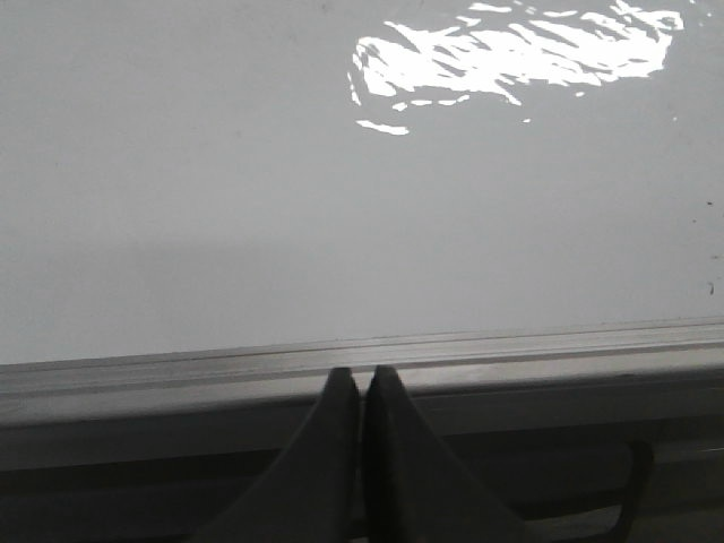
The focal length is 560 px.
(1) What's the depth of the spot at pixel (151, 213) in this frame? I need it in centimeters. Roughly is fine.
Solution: 20 centimeters
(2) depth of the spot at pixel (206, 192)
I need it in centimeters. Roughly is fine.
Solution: 21 centimeters
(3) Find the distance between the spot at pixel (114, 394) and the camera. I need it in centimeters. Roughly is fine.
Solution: 18 centimeters
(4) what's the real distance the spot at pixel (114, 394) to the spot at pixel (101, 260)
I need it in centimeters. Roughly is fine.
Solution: 5 centimeters
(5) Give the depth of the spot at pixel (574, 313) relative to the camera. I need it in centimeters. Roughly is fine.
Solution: 20 centimeters
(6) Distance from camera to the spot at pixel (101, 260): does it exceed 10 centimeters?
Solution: yes
